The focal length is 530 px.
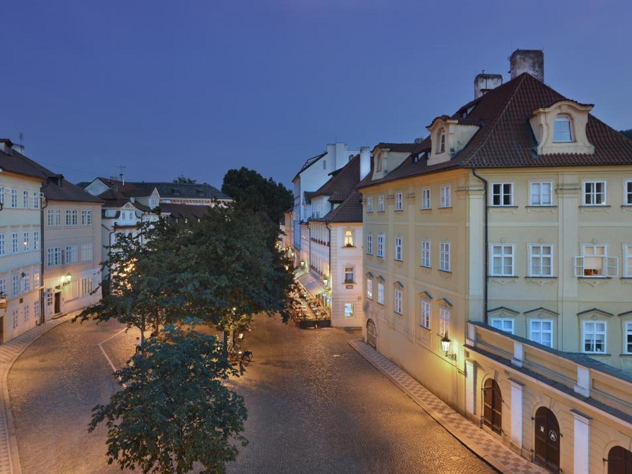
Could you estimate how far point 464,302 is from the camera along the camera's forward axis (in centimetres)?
2102

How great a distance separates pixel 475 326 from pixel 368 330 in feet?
47.6

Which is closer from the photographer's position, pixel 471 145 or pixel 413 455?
pixel 413 455

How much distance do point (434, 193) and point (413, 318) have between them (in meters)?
6.50

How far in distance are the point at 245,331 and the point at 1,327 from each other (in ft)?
47.9

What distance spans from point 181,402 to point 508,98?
19.3 meters

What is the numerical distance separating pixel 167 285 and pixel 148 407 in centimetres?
1305

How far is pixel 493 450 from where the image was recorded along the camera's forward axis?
1779 centimetres

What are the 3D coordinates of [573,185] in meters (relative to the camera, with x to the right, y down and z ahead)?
(9.78, -1.91, 20.46)

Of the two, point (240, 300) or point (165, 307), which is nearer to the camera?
point (165, 307)

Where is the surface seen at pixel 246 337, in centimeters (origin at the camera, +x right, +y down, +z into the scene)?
(-488, 711, 3726)

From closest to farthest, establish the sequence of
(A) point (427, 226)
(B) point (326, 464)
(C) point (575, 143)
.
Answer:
(B) point (326, 464) → (C) point (575, 143) → (A) point (427, 226)

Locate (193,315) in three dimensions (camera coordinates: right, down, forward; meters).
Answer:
(-5.49, 3.55, 23.78)

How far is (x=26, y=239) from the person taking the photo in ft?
113

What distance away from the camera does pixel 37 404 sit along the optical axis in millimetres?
22066

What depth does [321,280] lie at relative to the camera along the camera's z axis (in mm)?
44788

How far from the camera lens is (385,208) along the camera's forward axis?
99.8 ft

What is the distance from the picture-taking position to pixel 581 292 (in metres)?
20.6

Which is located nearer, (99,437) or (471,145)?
(99,437)

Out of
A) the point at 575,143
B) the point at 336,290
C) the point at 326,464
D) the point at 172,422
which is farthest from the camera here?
the point at 336,290

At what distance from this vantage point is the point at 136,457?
11.3 meters

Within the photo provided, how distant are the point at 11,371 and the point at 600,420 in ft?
87.2

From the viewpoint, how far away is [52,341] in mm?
34110
